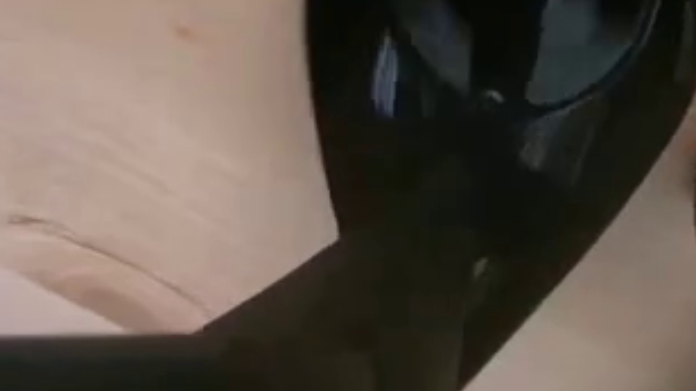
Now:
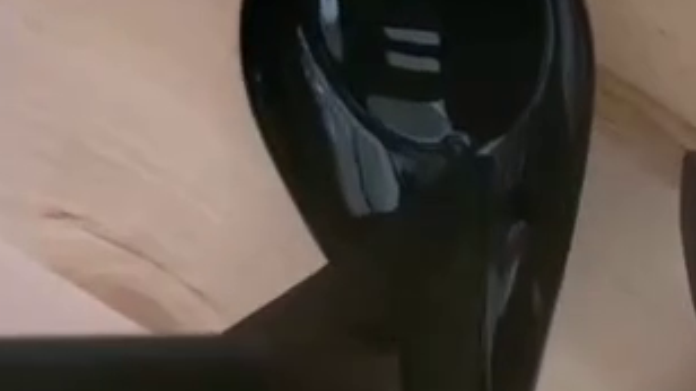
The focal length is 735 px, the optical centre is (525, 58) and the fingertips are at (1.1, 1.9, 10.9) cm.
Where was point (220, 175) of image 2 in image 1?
[184, 167]
